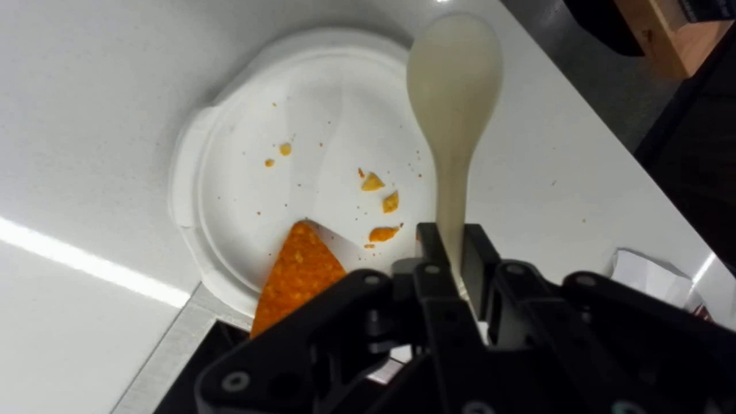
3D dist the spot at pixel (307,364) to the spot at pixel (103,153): 5.5 in
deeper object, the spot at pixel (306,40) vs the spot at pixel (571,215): the spot at pixel (571,215)
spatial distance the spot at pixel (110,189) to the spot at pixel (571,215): 10.6 in
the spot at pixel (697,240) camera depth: 13.8 in
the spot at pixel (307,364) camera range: 3.6 in
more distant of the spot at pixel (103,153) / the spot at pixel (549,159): the spot at pixel (549,159)
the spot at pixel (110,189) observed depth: 7.0 in
